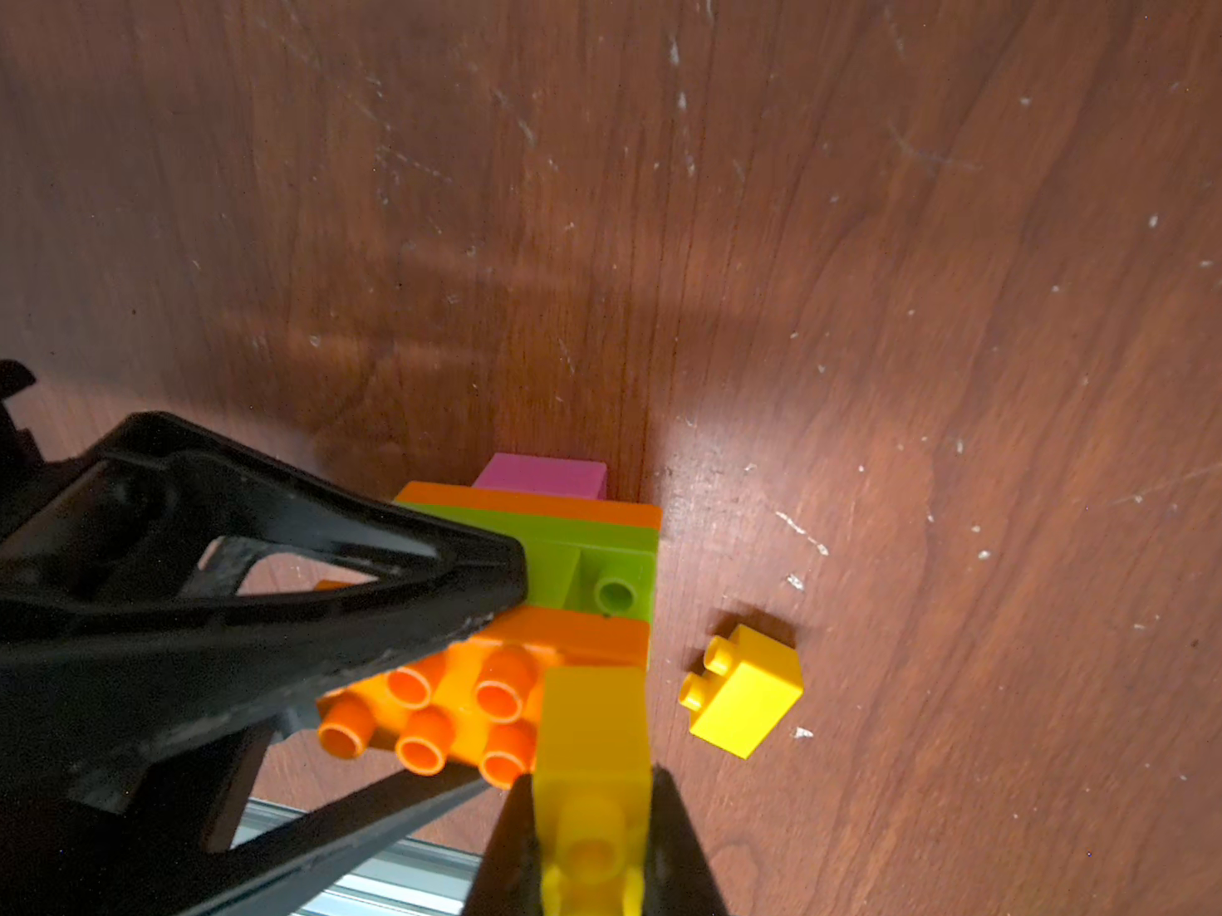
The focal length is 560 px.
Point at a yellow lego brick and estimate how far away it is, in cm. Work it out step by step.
Pixel: (745, 690)
Opposite edges: (707, 740), (774, 640)
Span in pixels = √((774 − 707)² + (740 − 640)²) = 120 px
Physical span ≈ 3.3 cm
Distance = focal length × physical span ÷ span in pixels = 560 × 3.3 ÷ 120 = 15.4 cm
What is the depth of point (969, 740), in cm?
16.5
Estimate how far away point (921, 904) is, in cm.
20.6
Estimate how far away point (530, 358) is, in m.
0.133
